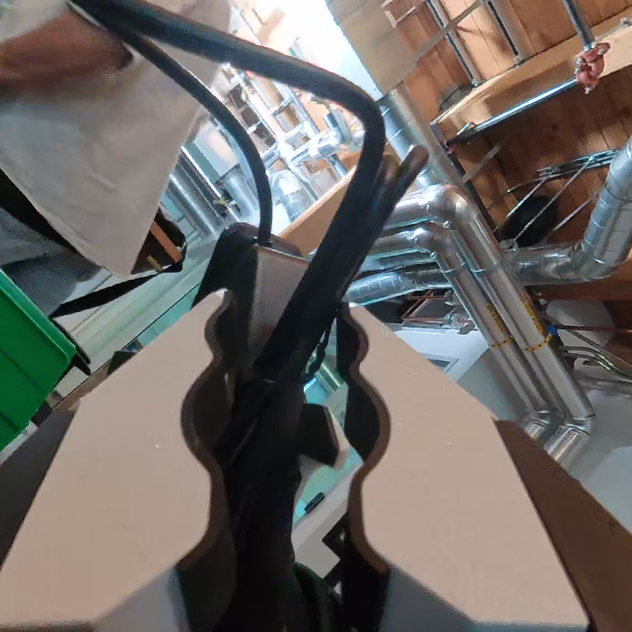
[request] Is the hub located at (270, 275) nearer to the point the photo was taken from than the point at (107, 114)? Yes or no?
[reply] yes
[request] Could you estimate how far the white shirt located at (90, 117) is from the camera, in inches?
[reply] Maybe 41.2 in.
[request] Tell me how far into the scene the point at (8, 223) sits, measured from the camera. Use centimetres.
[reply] 109.0 cm from the camera.
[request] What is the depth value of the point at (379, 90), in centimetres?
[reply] Its depth is about 285.2 cm.
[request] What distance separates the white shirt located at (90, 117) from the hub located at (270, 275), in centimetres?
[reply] Looks like 93.3 cm.
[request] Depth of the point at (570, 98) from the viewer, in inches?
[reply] The depth is 123.8 in.
